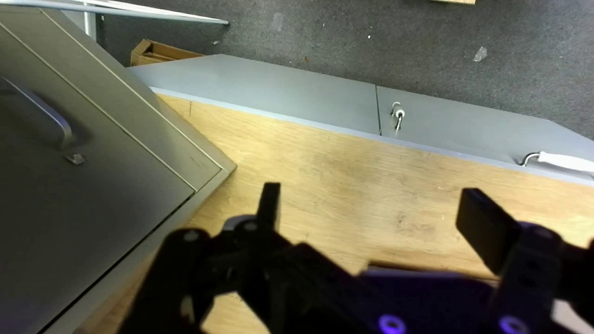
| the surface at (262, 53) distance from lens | 102.6 cm |
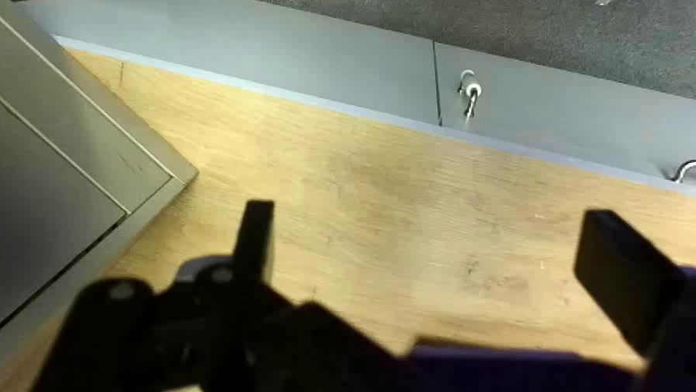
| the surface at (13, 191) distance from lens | 33.7 cm |
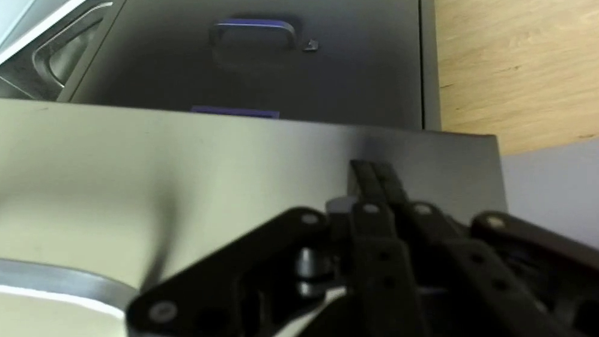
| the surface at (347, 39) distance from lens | 40.7 cm |
